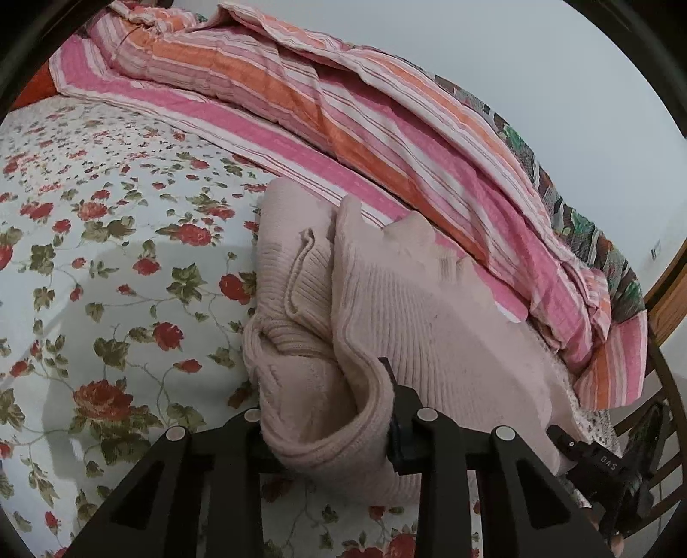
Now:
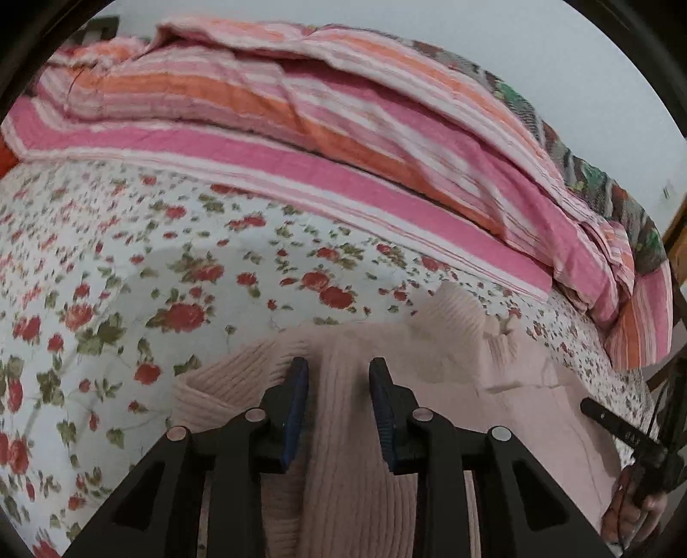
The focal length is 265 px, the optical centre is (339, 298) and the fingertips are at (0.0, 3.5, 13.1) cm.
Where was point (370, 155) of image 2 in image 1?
[377, 163]
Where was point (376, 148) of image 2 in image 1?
[383, 159]
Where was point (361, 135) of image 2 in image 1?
[373, 144]
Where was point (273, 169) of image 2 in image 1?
[290, 157]
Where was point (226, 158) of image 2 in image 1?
[250, 137]
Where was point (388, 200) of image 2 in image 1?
[386, 206]
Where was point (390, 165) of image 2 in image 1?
[393, 177]
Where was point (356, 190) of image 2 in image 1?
[359, 191]
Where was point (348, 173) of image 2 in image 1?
[353, 176]
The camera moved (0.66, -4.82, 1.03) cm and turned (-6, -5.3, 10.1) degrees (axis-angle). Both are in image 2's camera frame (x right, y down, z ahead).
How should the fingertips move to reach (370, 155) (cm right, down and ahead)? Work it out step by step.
In image 1: (377, 163)
Lens distortion: significant, but it mostly cancels in the depth
Without the rotation = (377, 163) rotated by (6, 5.3, -10.1) degrees = (377, 116)
Parallax in y = 116 − 155 = -39 px
Pixels from centre = 116 − 298 = -182 px
Depth = (focal length × move down − pixels from centre × move ahead) ÷ parallax = (265 × (-4.82) − (-182) × 1.03) ÷ (-39) = (-1277.3 − (-187.46)) ÷ (-39) = -1089.84 ÷ (-39) = 27.9 cm
Right of the camera ≈ 3.6 cm
Down from the camera ≈ -17.0 cm
From the fingertips = (right, down, depth) − fingertips = (3.6, -17.0, 27.9) − (0.0, 3.5, 13.1) = (3.6, -20.5, 14.8) cm
Between the fingers? no
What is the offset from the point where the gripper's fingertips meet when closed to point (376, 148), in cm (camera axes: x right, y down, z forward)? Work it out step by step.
In image 1: (383, 159)
Lens distortion: significant, but it mostly cancels in the depth
Without the rotation = (383, 159) rotated by (6, 5.3, -10.1) degrees = (382, 110)
Parallax in y = 110 − 148 = -38 px
Pixels from centre = 110 − 298 = -188 px
Depth = (focal length × move down − pixels from centre × move ahead) ÷ parallax = (265 × (-4.82) − (-188) × 1.03) ÷ (-38) = (-1277.3 − (-193.64)) ÷ (-38) = -1083.66 ÷ (-38) = 28.5 cm
Right of the camera ≈ 4.5 cm
Down from the camera ≈ -18.4 cm
From the fingertips = (right, down, depth) − fingertips = (4.5, -18.4, 28.5) − (0.0, 3.5, 13.1) = (4.5, -21.9, 15.4) cm
Between the fingers? no
